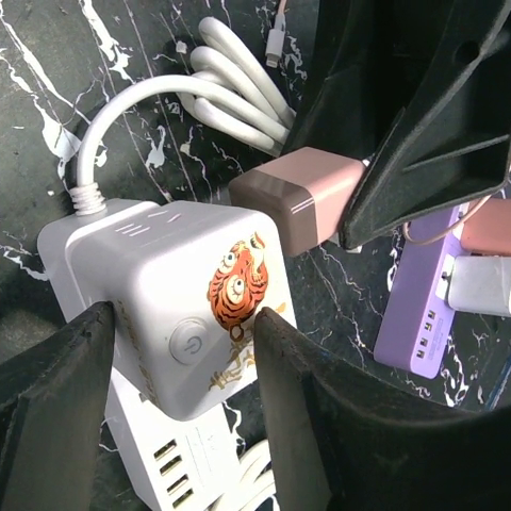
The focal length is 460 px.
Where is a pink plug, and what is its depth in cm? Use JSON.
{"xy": [298, 197], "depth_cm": 17.1}
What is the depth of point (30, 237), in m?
0.196
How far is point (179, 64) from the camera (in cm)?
22.8
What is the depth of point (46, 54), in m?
0.190
